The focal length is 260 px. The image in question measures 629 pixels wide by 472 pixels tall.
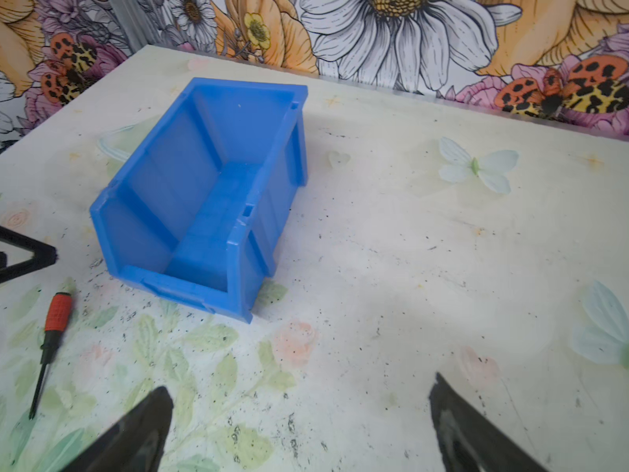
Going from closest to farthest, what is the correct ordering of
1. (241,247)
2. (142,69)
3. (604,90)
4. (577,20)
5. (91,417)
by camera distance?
(241,247), (91,417), (577,20), (604,90), (142,69)

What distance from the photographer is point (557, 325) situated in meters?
0.268

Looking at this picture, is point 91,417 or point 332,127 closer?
point 91,417

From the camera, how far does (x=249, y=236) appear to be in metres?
0.229

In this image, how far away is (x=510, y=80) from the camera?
0.426m

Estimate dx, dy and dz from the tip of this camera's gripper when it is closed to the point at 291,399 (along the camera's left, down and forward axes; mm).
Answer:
(17, 92, 153)

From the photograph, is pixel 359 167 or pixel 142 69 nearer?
pixel 359 167

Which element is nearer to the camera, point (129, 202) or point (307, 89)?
point (129, 202)

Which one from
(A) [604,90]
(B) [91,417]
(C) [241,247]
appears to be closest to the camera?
(C) [241,247]

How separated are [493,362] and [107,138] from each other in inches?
25.76

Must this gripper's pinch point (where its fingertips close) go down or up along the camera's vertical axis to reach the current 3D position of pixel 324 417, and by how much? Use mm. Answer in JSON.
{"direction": "down", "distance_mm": 102}

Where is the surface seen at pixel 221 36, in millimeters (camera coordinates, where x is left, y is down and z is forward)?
(209, -416, 597)

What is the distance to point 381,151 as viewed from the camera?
0.406 meters

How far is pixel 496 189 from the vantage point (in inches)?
14.06

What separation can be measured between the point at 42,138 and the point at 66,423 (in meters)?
0.508

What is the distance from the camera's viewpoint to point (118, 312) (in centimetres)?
29.9

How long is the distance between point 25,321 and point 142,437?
0.384 metres

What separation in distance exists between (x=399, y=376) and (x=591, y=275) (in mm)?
233

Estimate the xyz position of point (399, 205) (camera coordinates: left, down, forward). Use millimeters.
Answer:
(-110, -36, 353)

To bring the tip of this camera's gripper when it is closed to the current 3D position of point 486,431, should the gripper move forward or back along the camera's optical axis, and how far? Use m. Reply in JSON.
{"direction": "back", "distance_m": 0.024}

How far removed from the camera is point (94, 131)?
0.486m

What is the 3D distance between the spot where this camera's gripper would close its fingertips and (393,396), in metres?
0.190

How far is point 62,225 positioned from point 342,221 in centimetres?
41.3

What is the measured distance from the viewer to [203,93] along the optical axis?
33.1 centimetres

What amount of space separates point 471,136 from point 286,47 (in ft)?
1.273

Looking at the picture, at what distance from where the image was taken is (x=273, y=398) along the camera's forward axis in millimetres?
246

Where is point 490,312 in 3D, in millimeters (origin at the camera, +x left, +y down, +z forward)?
(-180, 74, 277)
